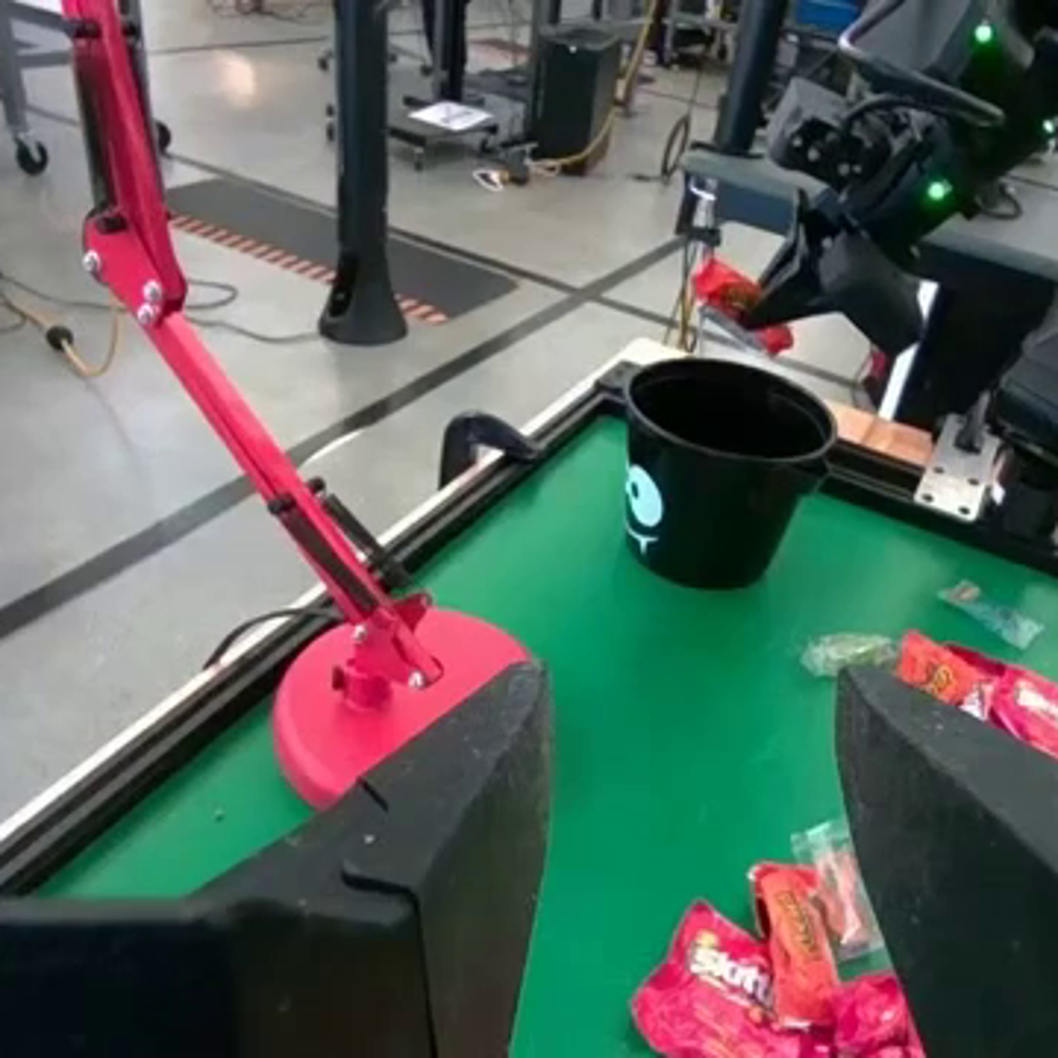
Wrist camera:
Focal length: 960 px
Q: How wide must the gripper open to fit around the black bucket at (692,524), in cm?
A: 12.6 centimetres.
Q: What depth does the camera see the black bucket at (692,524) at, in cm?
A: 63.2 centimetres.
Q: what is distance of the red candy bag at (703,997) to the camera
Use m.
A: 0.413 metres.
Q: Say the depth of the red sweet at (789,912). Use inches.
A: 17.3 inches.
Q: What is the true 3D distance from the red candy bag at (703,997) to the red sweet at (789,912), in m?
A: 0.057 metres.
